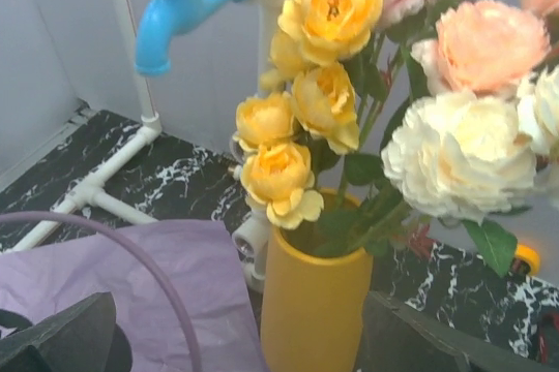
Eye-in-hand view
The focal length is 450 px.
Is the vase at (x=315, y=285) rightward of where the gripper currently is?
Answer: yes
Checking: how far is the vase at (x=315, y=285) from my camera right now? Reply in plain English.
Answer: That's 0.378 meters.
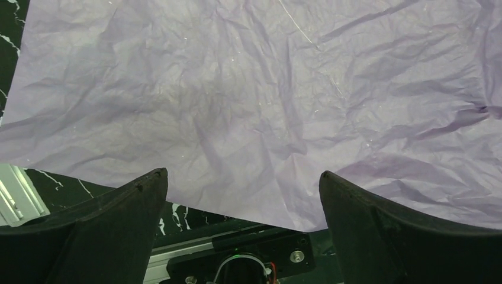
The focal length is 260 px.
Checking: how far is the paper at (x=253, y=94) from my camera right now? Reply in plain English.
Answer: That's 0.270 meters.
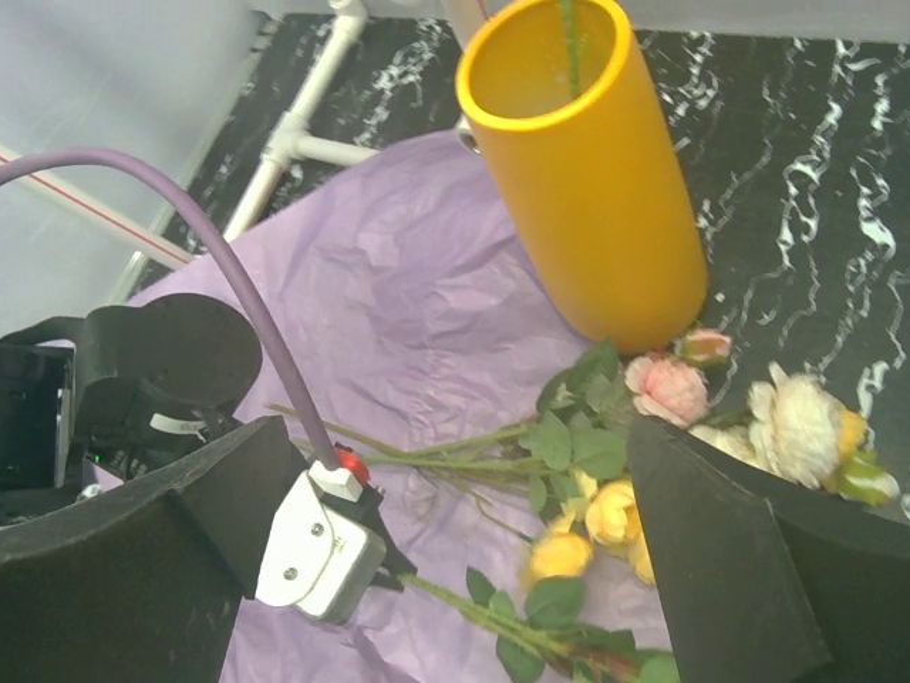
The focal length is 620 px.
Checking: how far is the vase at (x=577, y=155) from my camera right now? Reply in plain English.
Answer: That's 0.298 meters.
